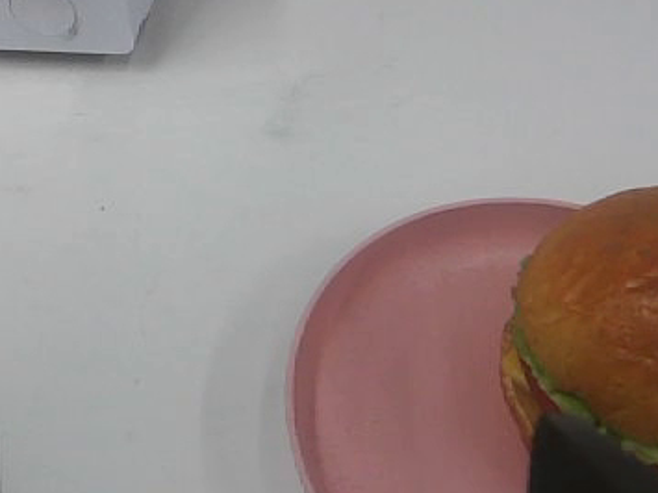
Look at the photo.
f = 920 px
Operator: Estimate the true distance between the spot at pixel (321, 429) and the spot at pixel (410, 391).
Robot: 4.2 cm.
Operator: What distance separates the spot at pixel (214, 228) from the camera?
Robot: 45.6 cm.
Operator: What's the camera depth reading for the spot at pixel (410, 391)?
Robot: 39.2 cm.
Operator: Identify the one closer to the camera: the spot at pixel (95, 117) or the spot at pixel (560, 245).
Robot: The spot at pixel (560, 245).
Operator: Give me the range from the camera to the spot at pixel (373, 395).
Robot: 38.9 cm.
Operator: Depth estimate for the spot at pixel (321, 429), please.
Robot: 37.8 cm.
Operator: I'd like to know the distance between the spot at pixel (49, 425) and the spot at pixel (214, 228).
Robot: 12.6 cm.
